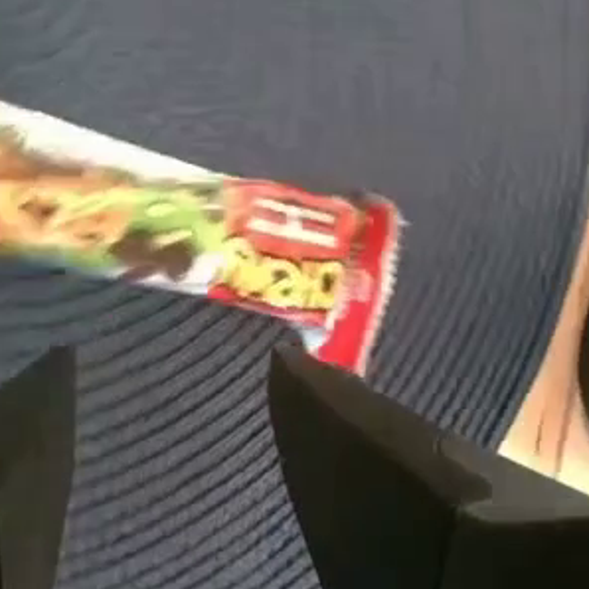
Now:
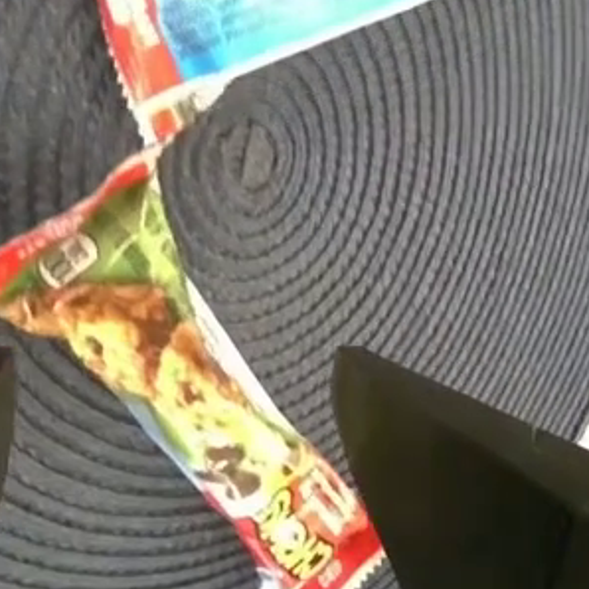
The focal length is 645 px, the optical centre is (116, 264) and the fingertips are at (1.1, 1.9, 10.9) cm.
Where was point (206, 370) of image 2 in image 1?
[41, 178]
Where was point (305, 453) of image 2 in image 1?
[232, 190]
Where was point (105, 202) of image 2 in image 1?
out of view
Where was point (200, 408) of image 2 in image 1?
[64, 216]
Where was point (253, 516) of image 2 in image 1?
[218, 280]
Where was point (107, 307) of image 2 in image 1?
out of view
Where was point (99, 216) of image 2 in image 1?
out of view
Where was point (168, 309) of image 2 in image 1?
out of view
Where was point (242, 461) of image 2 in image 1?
[155, 239]
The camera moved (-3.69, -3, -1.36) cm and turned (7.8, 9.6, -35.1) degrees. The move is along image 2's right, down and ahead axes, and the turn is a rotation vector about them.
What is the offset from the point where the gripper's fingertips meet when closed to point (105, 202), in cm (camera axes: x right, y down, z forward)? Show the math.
Match in image 1: out of view, so can't triangulate
Depth ≈ 12.0 cm
Right of the camera = (x - centre x) × depth / focal length = (105 - 116) × 12.0 / 645 = -0.2 cm
Down from the camera = (y - centre y) × depth / focal length = (202 - 264) × 12.0 / 645 = -1.2 cm
Offset = (right, down, depth) - fingertips = (-0.2, -1.2, 12.0) - (1.1, 1.9, 10.9) = (-1.3, -3.1, 1.1) cm
Would the fingertips close on that exact spot? no
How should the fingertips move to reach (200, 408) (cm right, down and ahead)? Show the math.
Match in image 1: (64, 216)
Lens distortion: small
With the camera's turn undone = (64, 216) rotated by (-7.8, -9.6, 35.1) degrees = (-28, 244)
Parallax in x = -28 - 200 = -228 px
Pixels from centre = -28 - 116 = -144 px
Depth = (focal length × move right - pixels from centre × move ahead) / parallax = (645 × (-3.69) - (-144) × (-1.36)) / (-228) = (-2380.05 - 195.84) / (-228) = -2575.89 / (-228) = 11.3 cm
Right of the camera = (x - centre x) × depth / focal length = (200 - 116) × 11.3 / 645 = 1.5 cm
Down from the camera = (y - centre y) × depth / focal length = (408 - 264) × 11.3 / 645 = 2.5 cm
Offset = (right, down, depth) - fingertips = (1.5, 2.5, 11.3) - (1.1, 1.9, 10.9) = (0.4, 0.6, 0.4) cm
Would the fingertips close on that exact spot? yes
